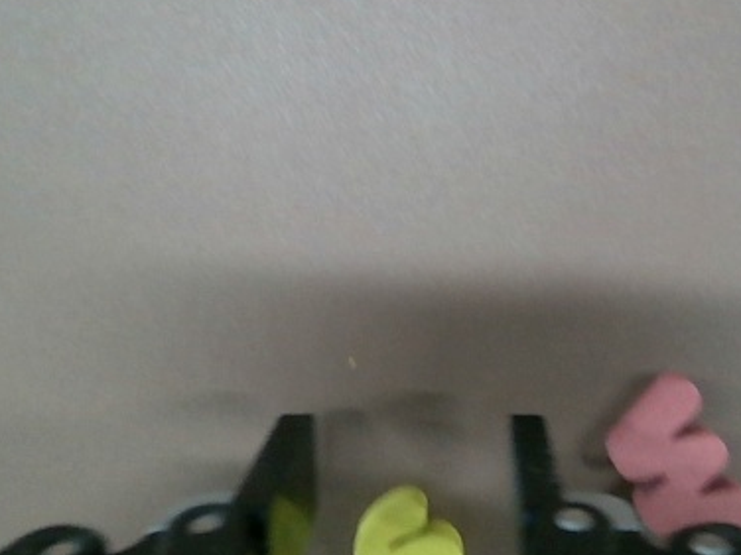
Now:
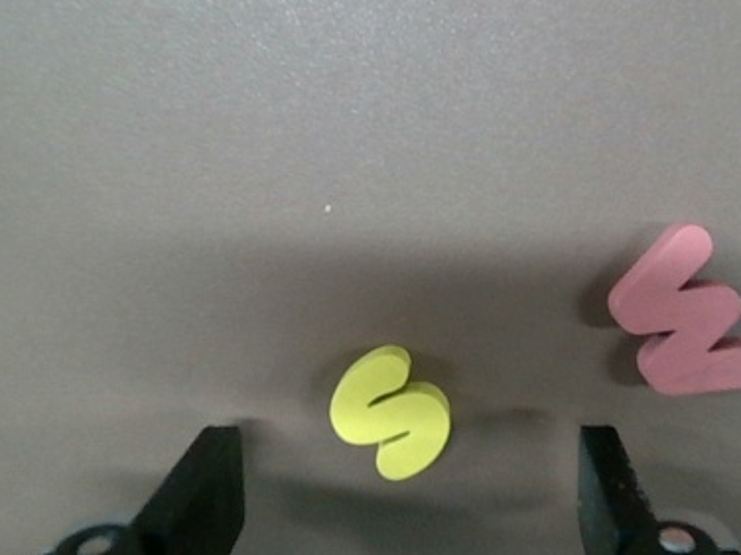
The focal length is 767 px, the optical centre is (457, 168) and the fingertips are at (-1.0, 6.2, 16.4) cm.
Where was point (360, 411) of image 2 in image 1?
[382, 554]
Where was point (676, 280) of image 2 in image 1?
[668, 430]
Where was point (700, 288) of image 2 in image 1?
[690, 437]
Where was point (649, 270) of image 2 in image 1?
[644, 421]
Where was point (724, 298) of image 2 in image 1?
[711, 447]
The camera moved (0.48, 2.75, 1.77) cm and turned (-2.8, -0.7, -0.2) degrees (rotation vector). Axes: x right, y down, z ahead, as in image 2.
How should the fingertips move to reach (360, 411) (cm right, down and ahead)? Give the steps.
In image 1: (382, 554)
Lens distortion: small
With the camera's turn undone = (382, 554) rotated by (2.8, 0.7, 0.2) degrees = (392, 507)
Disparity in y = 507 - 411 = 96 px
Pixels from centre = 507 - 168 = 339 px
Depth = (focal length × move down - pixels from centre × move ahead) / disparity = (767 × 2.75 - 339 × 1.77) / 96 = (2109.25 - 600.03) / 96 = 1509.22 / 96 = 15.7 cm
Right of the camera = (x - centre x) × depth / focal length = (360 - 457) × 15.7 / 767 = -2.0 cm
Down from the camera = (y - centre y) × depth / focal length = (411 - 168) × 15.7 / 767 = 5.0 cm
From the fingertips = (right, down, depth) - fingertips = (-2.0, 5.0, 15.7) - (-1.0, 6.2, 16.4) = (-1.0, -1.2, -0.7) cm
Between the fingers? maybe
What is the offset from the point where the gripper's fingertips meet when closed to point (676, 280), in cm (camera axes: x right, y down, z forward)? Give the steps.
In image 1: (668, 430)
Lens distortion: small
With the camera's turn undone = (668, 430) rotated by (2.8, 0.7, 0.2) degrees = (674, 390)
Disparity in y = 390 - 280 = 110 px
Pixels from centre = 390 - 168 = 222 px
Depth = (focal length × move down - pixels from centre × move ahead) / disparity = (767 × 2.75 - 222 × 1.77) / 110 = (2109.25 - 392.94) / 110 = 1716.31 / 110 = 15.6 cm
Right of the camera = (x - centre x) × depth / focal length = (676 - 457) × 15.6 / 767 = 4.5 cm
Down from the camera = (y - centre y) × depth / focal length = (280 - 168) × 15.6 / 767 = 2.3 cm
From the fingertips = (right, down, depth) - fingertips = (4.5, 2.3, 15.6) - (-1.0, 6.2, 16.4) = (5.5, -3.9, -0.8) cm
Between the fingers? no
